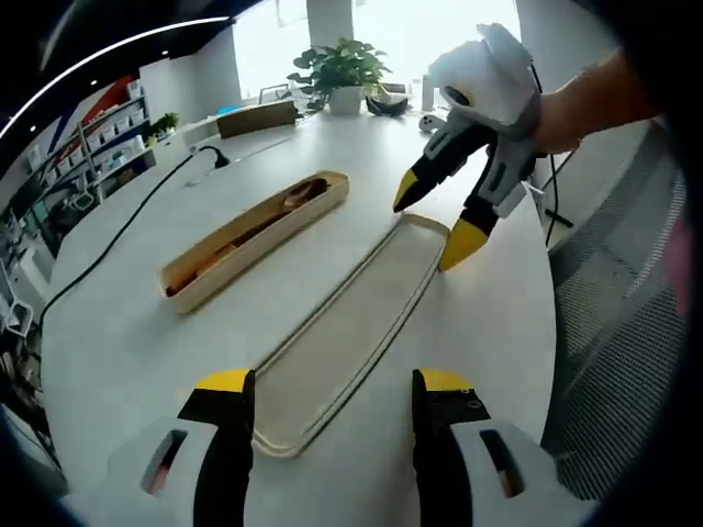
Prompt: Between the spot at pixel 366,143 and the spot at pixel 357,366, what's the distance? Answer in cm. Just the number.
Response: 48.5

Prompt: I need to know which is nearer the camera, the spot at pixel 366,143 or the spot at pixel 156,334.
Response: spot at pixel 156,334

Prompt: The spot at pixel 357,366: less than 5cm from camera? Answer yes or no.
Response: no

Prompt: Depth reading at the spot at pixel 383,171? Answer in cm. Just the number.
Response: 34.5

